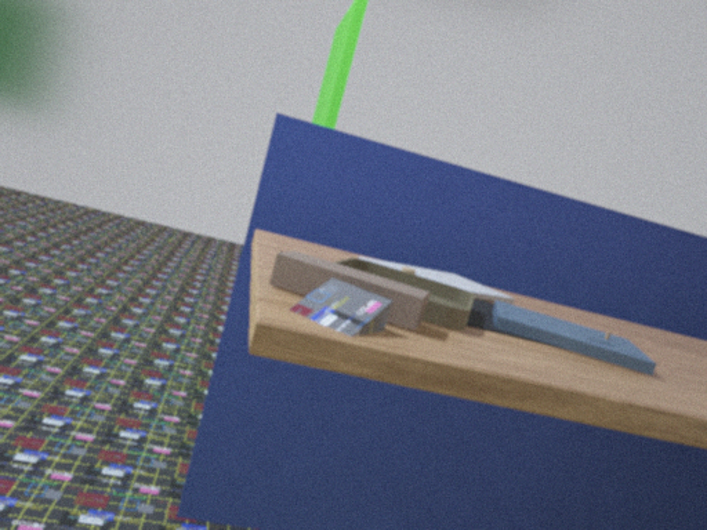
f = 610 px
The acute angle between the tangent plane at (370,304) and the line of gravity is 64°.
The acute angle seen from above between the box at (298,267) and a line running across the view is 15°.
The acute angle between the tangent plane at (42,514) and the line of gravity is 90°.
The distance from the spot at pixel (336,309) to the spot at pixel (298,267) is 8.1 centimeters.
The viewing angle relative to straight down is 82°.
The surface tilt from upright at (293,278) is 0°.
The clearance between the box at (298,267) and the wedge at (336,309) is 0.9 centimeters.
